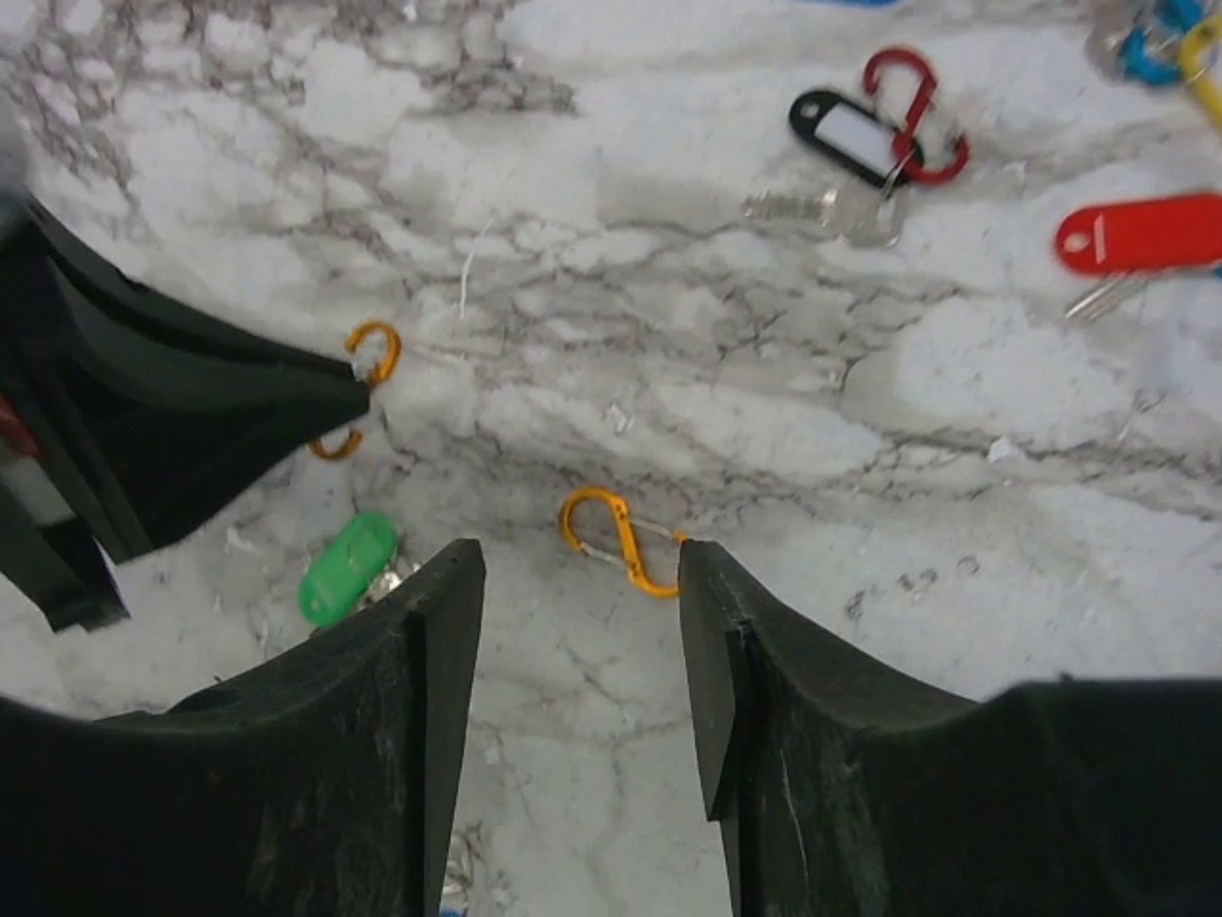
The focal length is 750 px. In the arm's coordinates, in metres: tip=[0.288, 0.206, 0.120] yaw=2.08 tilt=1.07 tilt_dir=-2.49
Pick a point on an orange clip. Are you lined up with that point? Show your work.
Orange clip: pixel (625, 524)
Spot straight below the gripper: (671, 568)
Error right in the picture ≈ -0.015 m
Error up in the picture ≈ 0.014 m
Picture right, in the arm's axes = (cos(yaw), sin(yaw)) = (cos(2.08), sin(2.08)) = (-0.487, 0.873)
Picture up, in the arm's axes = (-sin(yaw), cos(yaw)) = (-0.873, -0.487)
Move = error right × picture right + error up × picture up = -0.015 × (-0.487, 0.873) + 0.014 × (-0.873, -0.487) = (-0.005, -0.020) m
Target = tip + move = (0.288, 0.206) + (-0.005, -0.020) = (0.283, 0.186) m
Distance to move = √((-0.005)² + (-0.020)²) = 0.021 m
Lined up (within 0.02 m)? 0.021 ≥ 0.02, so no
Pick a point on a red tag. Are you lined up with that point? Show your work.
Red tag: pixel (1156, 234)
Spot straight below the gripper: (671, 568)
Error right in the picture ≈ 0.150 m
Error up in the picture ≈ 0.094 m
Picture right, in the arm's axes = (cos(yaw), sin(yaw)) = (cos(2.08), sin(2.08)) = (-0.487, 0.873)
Picture up, in the arm's axes = (-sin(yaw), cos(yaw)) = (-0.873, -0.487)
Move = error right × picture right + error up × picture up = 0.150 × (-0.487, 0.873) + 0.094 × (-0.873, -0.487) = (-0.155, 0.085) m
Target = tip + move = (0.288, 0.206) + (-0.155, 0.085) = (0.133, 0.291) m
Distance to move = √((-0.155)² + 0.085²) = 0.177 m
Lined up (within 0.02 m)? 0.177 ≥ 0.02, so no
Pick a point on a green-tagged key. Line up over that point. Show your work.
Green-tagged key: pixel (337, 581)
Spot straight below the gripper: (671, 568)
Error right in the picture ≈ -0.123 m
Error up in the picture ≈ -0.003 m
Picture right, in the arm's axes = (cos(yaw), sin(yaw)) = (cos(2.08), sin(2.08)) = (-0.487, 0.873)
Picture up, in the arm's axes = (-sin(yaw), cos(yaw)) = (-0.873, -0.487)
Move = error right × picture right + error up × picture up = -0.123 × (-0.487, 0.873) + (-0.003) × (-0.873, -0.487) = (0.063, -0.106) m
Target = tip + move = (0.288, 0.206) + (0.063, -0.106) = (0.351, 0.100) m
Distance to move = √(0.063² + (-0.106)²) = 0.123 m
Lined up already (within 0.02 m)? 0.123 ≥ 0.02, so no
